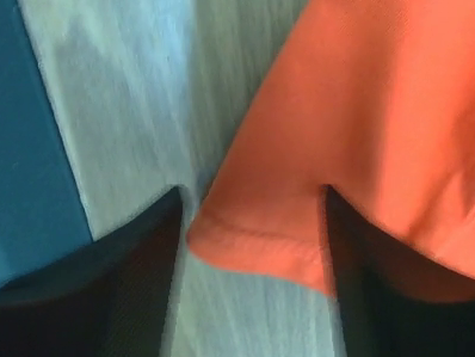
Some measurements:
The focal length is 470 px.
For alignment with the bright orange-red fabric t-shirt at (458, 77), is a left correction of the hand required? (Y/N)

N

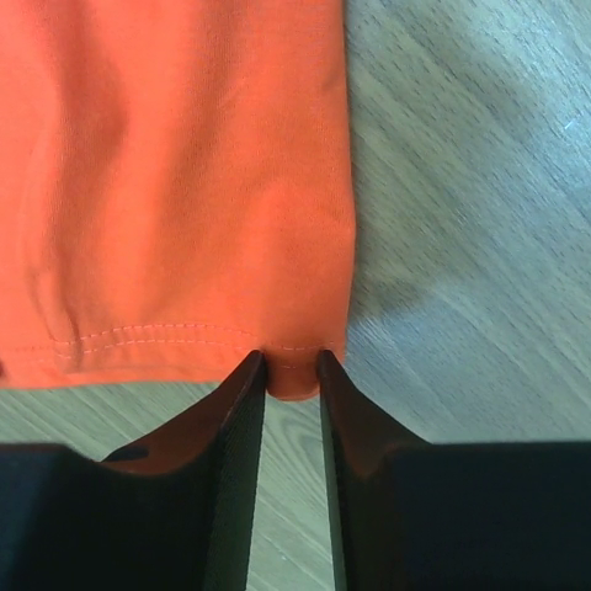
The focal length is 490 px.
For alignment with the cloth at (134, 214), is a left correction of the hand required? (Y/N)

Y

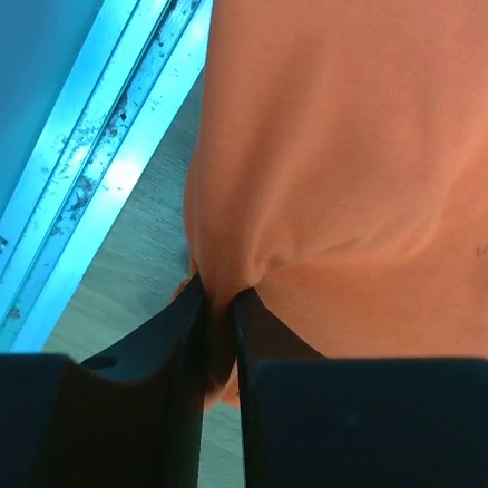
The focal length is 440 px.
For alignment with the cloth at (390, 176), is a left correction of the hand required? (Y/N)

N

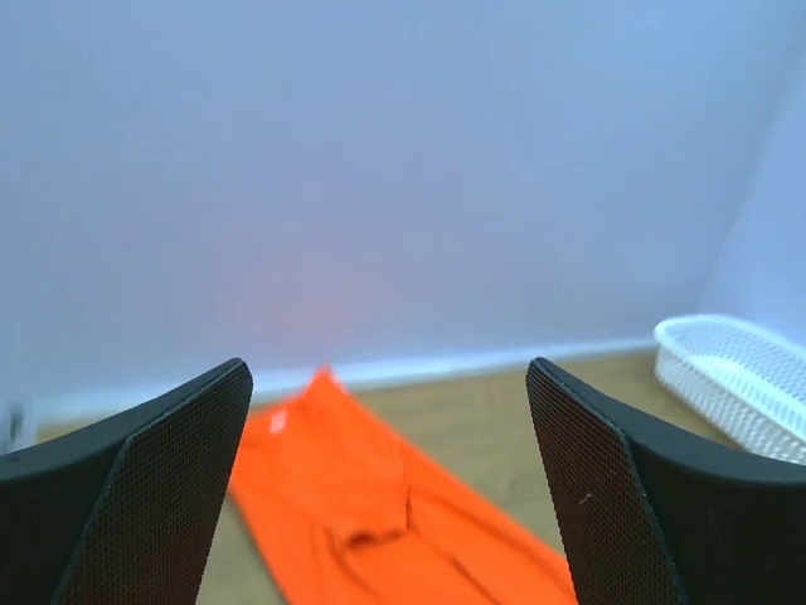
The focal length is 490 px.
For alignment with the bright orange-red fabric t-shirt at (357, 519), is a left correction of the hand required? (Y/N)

Y

